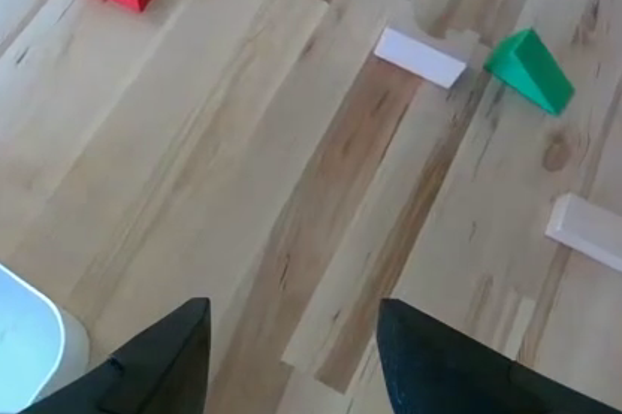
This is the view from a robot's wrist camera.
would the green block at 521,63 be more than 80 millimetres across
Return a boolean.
false
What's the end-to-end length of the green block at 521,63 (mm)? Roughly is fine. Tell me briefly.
Somewhere around 65 millimetres.
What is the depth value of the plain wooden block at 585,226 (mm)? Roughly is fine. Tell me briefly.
317 millimetres or so.
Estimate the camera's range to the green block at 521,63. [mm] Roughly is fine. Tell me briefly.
Around 339 millimetres.
